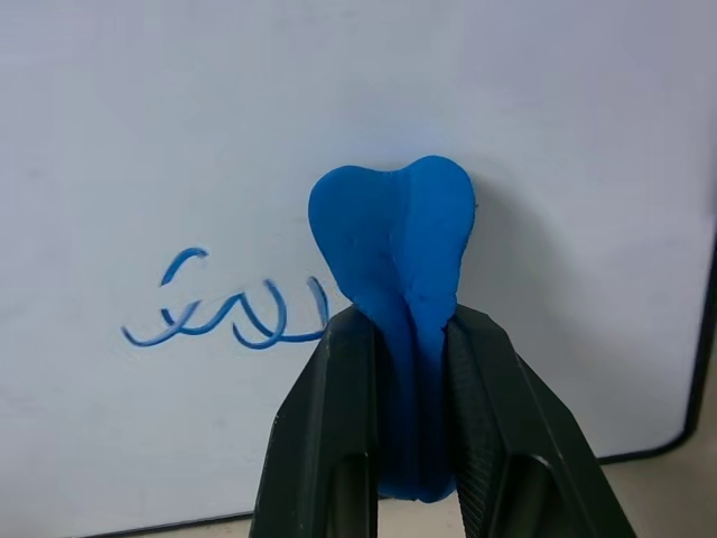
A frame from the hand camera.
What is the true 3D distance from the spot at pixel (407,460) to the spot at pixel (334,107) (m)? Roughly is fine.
0.08

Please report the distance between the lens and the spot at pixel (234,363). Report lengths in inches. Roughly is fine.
5

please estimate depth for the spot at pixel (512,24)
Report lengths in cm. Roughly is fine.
9

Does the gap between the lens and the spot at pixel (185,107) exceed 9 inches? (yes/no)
No.

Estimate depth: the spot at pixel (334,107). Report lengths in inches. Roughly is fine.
4

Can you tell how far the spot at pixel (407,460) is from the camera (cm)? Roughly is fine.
8

